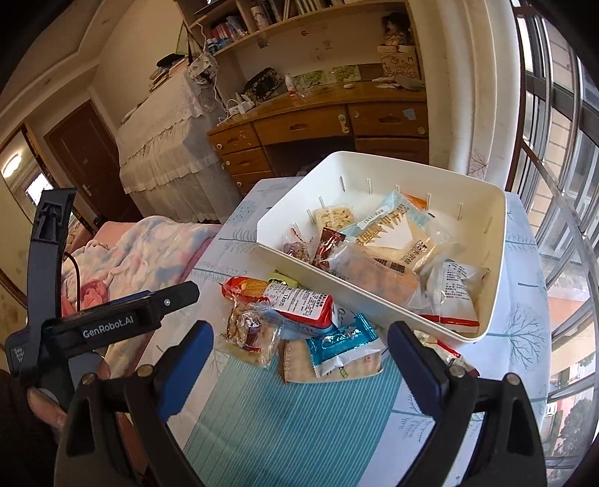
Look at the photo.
In terms of depth, which comes first from the camera: pixel column 229, row 439 or pixel column 151, row 193?
=> pixel column 229, row 439
Quick one: pixel column 319, row 431 nearer the lens than pixel column 330, row 187? Return a boolean.
=> True
In three-dimensional space, how far apart are pixel column 151, row 193 and pixel column 297, row 211 (centimeters)? Number only.
=> 194.1
Depth comparison between pixel column 240, row 271 and pixel column 147, row 401: which is farther?
=> pixel column 240, row 271
